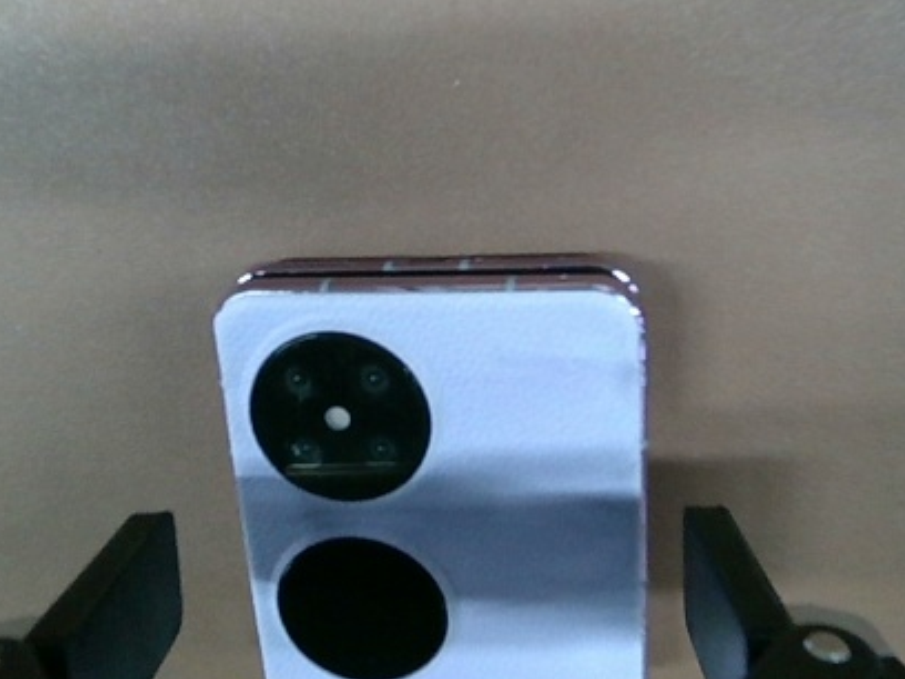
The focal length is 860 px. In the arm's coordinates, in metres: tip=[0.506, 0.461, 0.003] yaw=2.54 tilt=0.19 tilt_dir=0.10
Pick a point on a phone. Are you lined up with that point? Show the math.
Phone: at (435, 413)
Where the gripper would land: (432, 524)
Error right in the picture ≈ 0.005 m
Error up in the picture ≈ 0.033 m
Picture right, in the arm's axes = (cos(yaw), sin(yaw)) = (cos(2.54), sin(2.54)) = (-0.824, 0.566)
Picture up, in the arm's axes = (-sin(yaw), cos(yaw)) = (-0.566, -0.824)
Move = error right × picture right + error up × picture up = 0.005 × (-0.824, 0.566) + 0.033 × (-0.566, -0.824) = (-0.023, -0.024) m
New position = tip + move = (0.506, 0.461) + (-0.023, -0.024) = (0.483, 0.437) m
Length of the move = √((-0.023)² + (-0.024)²) = 0.033 m
Lined up (within 0.02 m)? 0.033 ≥ 0.02, so no
